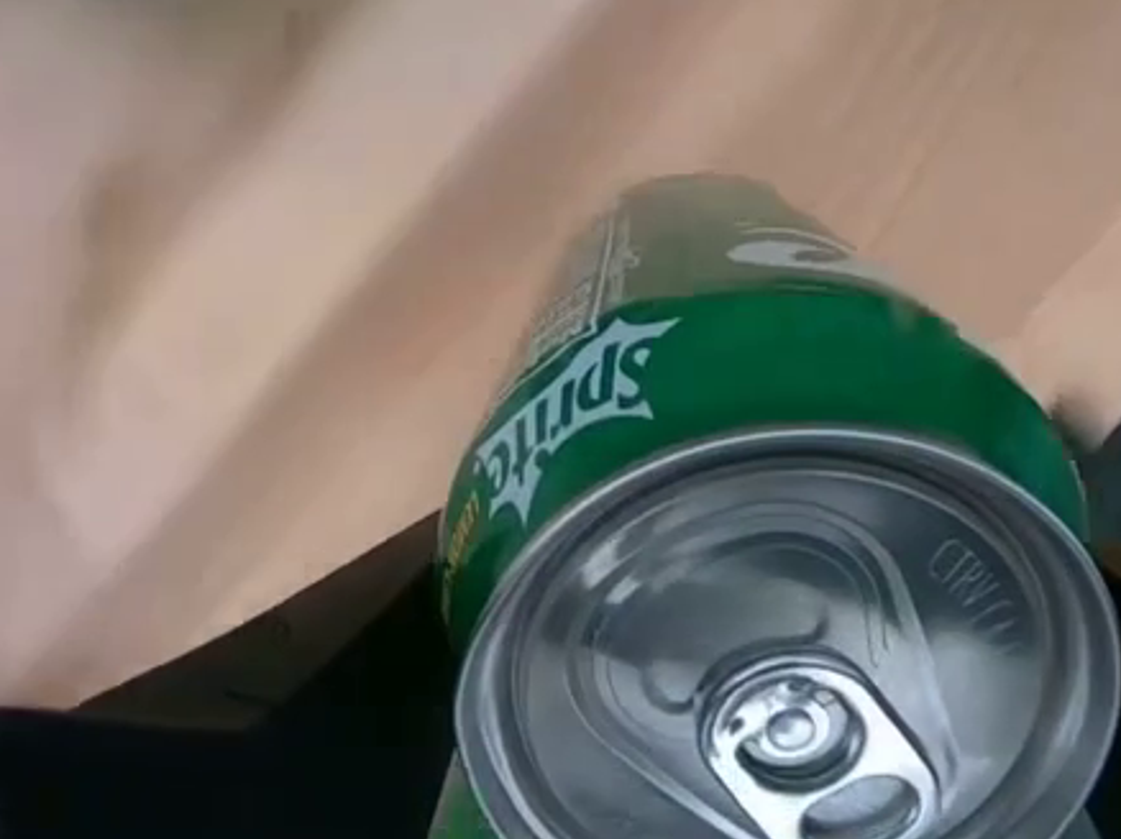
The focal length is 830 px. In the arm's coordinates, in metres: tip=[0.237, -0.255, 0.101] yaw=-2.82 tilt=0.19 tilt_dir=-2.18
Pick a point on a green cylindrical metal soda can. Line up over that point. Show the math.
Green cylindrical metal soda can: at (769, 566)
Where the gripper would land: (736, 541)
Offset right in the image ≈ -0.007 m (as if seen from straight overhead; perspective puts the point's pixel right of the landing spot)
Offset up in the image ≈ 0.015 m (as if seen from straight overhead; perspective puts the point's pixel below the landing spot)
Image right, in the arm's axes = (cos(yaw), sin(yaw)) = (cos(-2.82), sin(-2.82)) = (-0.949, -0.316)
Image up, in the arm's axes = (-sin(yaw), cos(yaw)) = (0.316, -0.949)
Move = offset right * image right + offset up * image up = -0.007 * (-0.949, -0.316) + 0.015 * (0.316, -0.949) = (0.011, -0.012) m
Target = tip + move = (0.237, -0.255) + (0.011, -0.012) = (0.248, -0.267) m
Distance to move = sqrt(0.011^2 + (-0.012)^2) = 0.016 m
Lined up to begin with (within 0.02 m)? 0.016 < 0.02, so yes
